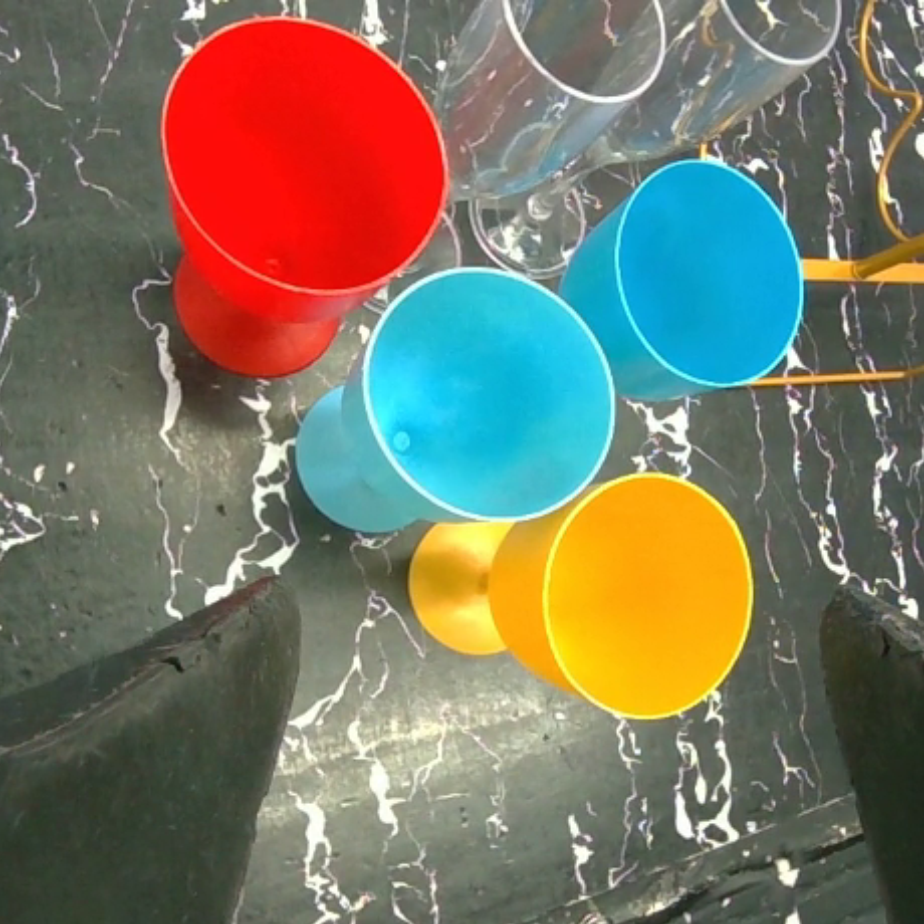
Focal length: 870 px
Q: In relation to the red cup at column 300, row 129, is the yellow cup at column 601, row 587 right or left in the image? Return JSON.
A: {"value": "right"}
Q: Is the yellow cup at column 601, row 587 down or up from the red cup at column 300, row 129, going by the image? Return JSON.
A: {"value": "down"}
